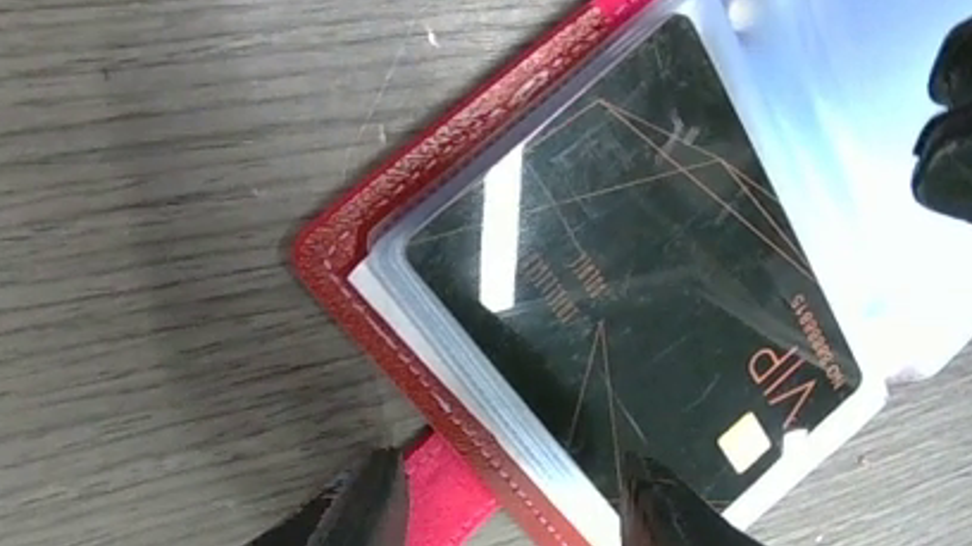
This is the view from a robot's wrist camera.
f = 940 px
Sliding the red cover at pixel (x=334, y=242) straight sideways out of the frame, which way is the shorter trip, left or right?
Answer: Left
To centre the card holder at pixel (x=663, y=249) in view, should the wrist camera pan left or right?
Answer: Right
